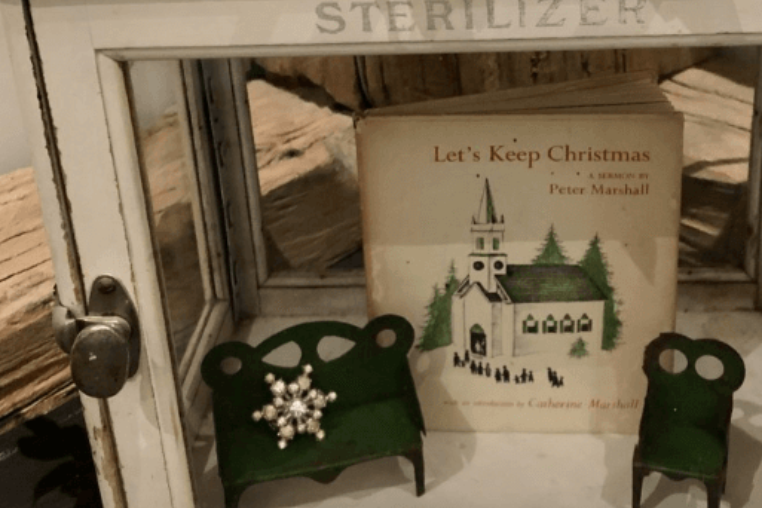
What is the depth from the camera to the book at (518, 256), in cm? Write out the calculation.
Opposite edges: (518, 89), (518, 431)
Physical size parallel to the image plane ≈ 23.6 cm
Size in the image = 431 − 89 = 342 px
Focal length ≈ 1130 px
Depth = focal length × physical size / size in the image = 1130 × 23.6 / 342 = 78.0 cm
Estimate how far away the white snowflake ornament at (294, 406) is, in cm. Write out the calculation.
Opposite edges: (311, 365), (280, 449)
Physical size parallel to the image plane ≈ 6.1 cm
Size in the image = √((311 − 280)² + (449 − 365)²) = 90 px
Depth = focal length × physical size / size in the image = 1130 × 6.1 / 90 = 76.6 cm
